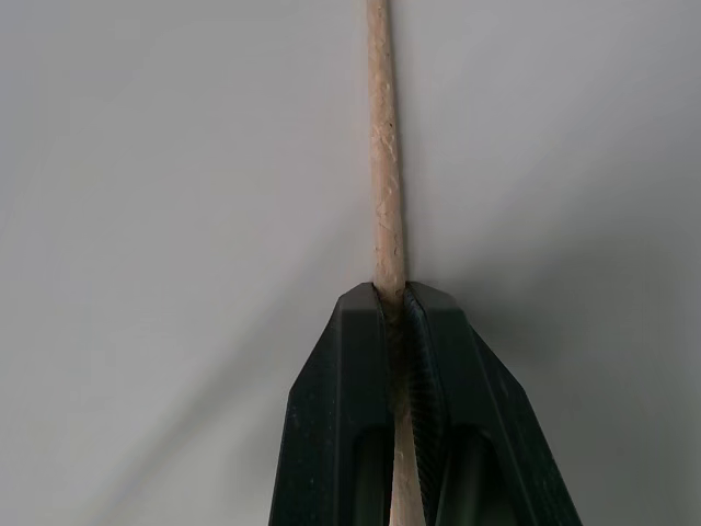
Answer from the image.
1. I'd like to know the distance between the spot at (291, 203) and the spot at (452, 146).
(a) 8 cm
(b) 4 cm
b
2. Depth to the spot at (452, 146), please.
(a) 10 cm
(b) 6 cm
a
3. Distance from the spot at (234, 378) to the spot at (125, 491)?
(a) 16 cm
(b) 33 cm
(c) 4 cm
(d) 8 cm
c
4. Quick one: depth of the spot at (234, 378)?
(a) 7 cm
(b) 10 cm
b
